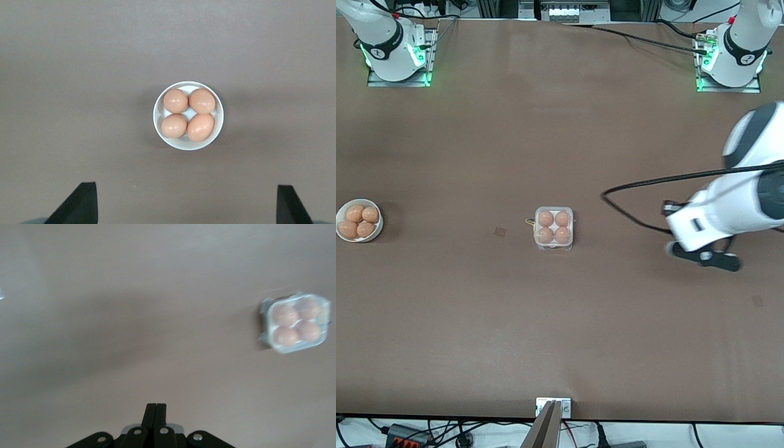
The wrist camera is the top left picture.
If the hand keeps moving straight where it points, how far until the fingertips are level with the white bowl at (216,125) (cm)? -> 36.5 cm
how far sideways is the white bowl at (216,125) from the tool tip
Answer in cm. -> 2.5 cm right
